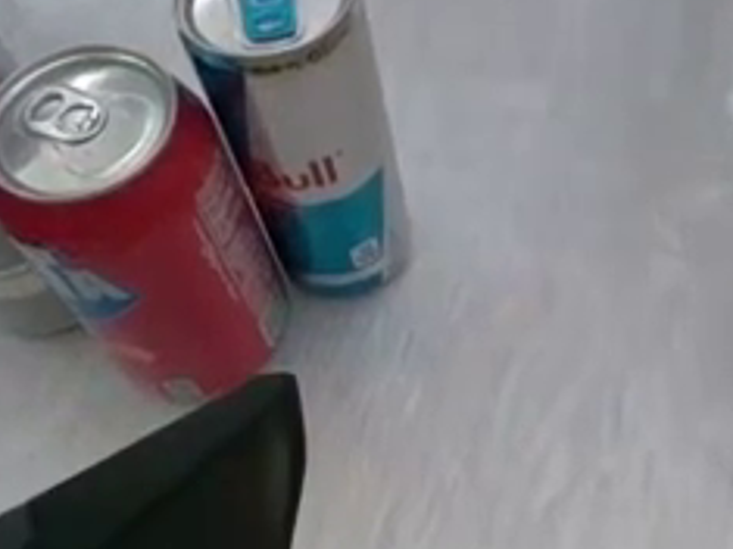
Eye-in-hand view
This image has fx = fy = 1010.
Q1. Work out how far the spot at column 73, row 141 is from the spot at column 506, row 257. I need it in inches.
A1. 6.8 inches.

Q2. Which of these two is further from the camera: the spot at column 263, row 85, the spot at column 506, row 257?
A2. The spot at column 506, row 257.

Q3. So which is further, the spot at column 600, row 400 or the spot at column 291, row 45?
A3. The spot at column 600, row 400.

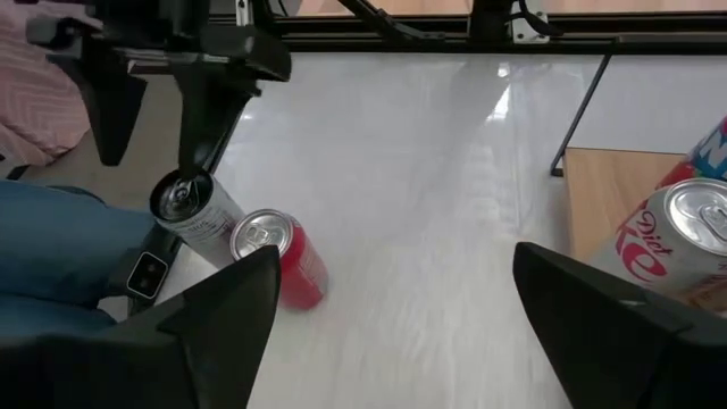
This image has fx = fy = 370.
Q4. Work out how far the spot at column 281, row 328 is from the spot at column 400, row 248. I need it in inches.
A4. 6.1 inches.

Q5. Which of these two is further from the camera: the spot at column 281, row 328, the spot at column 334, row 32?
A5. The spot at column 334, row 32.

Q6. So which is further, the spot at column 59, row 142 or the spot at column 570, row 319?
A6. The spot at column 59, row 142.

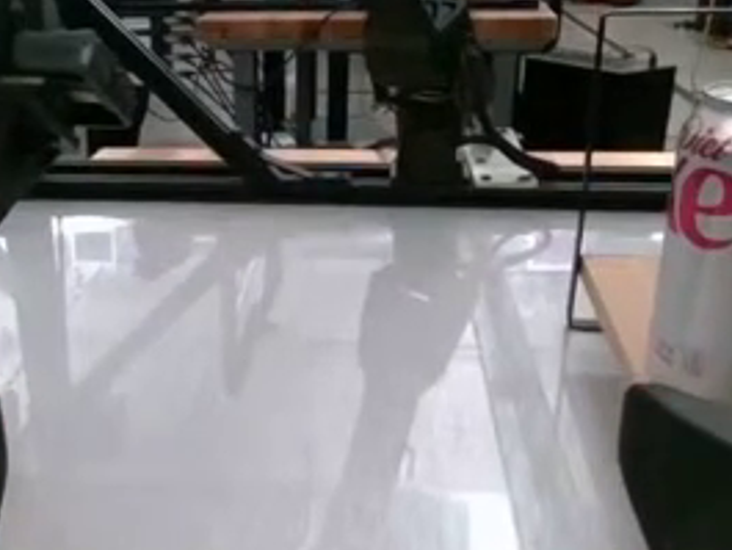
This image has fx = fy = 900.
Q7. Work out how far the spot at column 412, row 269 is from the spot at column 575, row 355. I need it in inches.
A7. 5.9 inches.

Q8. Which of these two is further from the camera: the spot at column 412, row 269, the spot at column 73, row 175?
A8. The spot at column 73, row 175.

Q9. So which is further, the spot at column 575, row 355 or the spot at column 506, row 468?
A9. The spot at column 575, row 355.

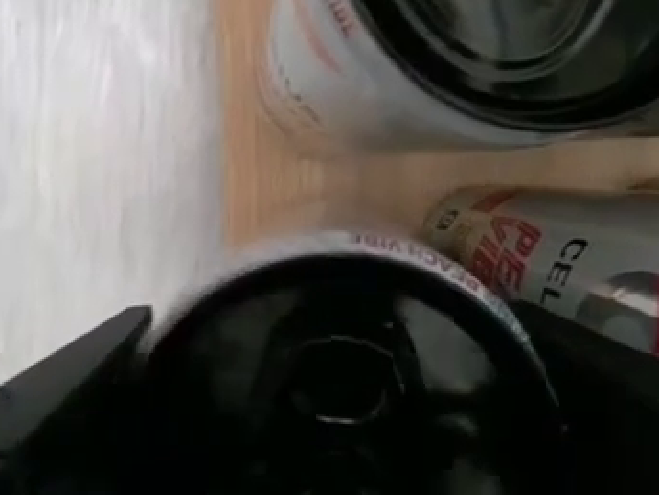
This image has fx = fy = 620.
Q10. Work out how far the spot at column 349, row 254 is from the spot at column 251, row 210. I need it in inches.
A10. 5.9 inches.

Q11. Which of these two is further from the camera: the spot at column 447, row 114, the spot at column 56, row 265?
A11. The spot at column 56, row 265.

Q12. So which is further, the spot at column 414, row 23 or the spot at column 251, row 210?
A12. The spot at column 251, row 210.

